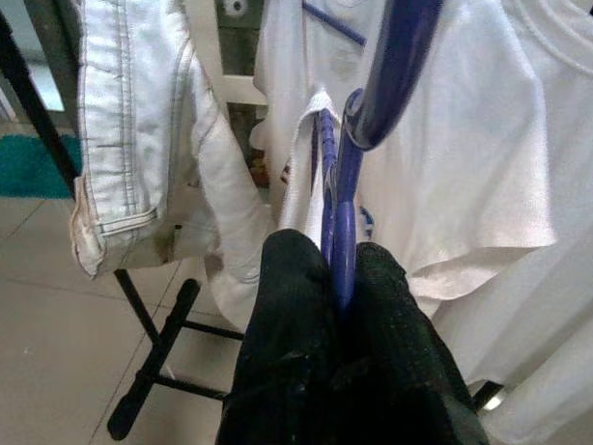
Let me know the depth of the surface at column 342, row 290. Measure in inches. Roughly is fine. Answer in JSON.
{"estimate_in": 3}
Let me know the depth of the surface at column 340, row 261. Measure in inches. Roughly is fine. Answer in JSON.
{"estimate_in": 3}
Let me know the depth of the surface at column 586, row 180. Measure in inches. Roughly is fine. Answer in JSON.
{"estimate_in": 12}
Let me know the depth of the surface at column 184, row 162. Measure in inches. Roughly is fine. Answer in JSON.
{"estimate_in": 13}
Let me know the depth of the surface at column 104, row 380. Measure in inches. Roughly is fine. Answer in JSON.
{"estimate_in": 35}
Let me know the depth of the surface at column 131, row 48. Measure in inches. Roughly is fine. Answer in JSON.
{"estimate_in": 11}
